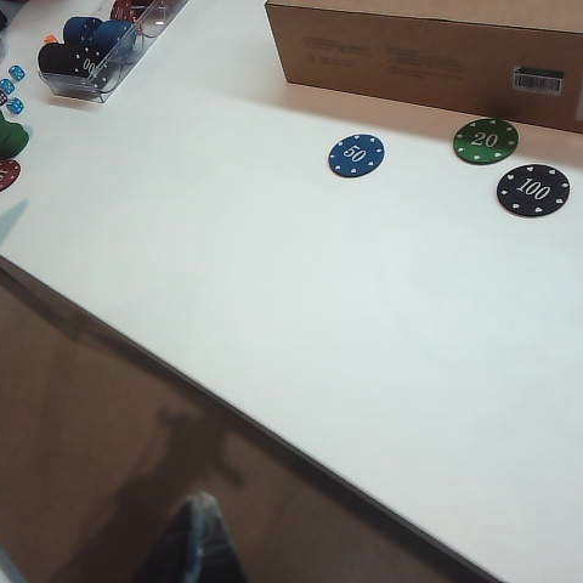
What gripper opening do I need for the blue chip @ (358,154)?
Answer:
4 cm
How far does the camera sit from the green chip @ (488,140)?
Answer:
36 cm
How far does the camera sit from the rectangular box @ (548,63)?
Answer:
32 cm
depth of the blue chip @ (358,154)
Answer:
38 cm
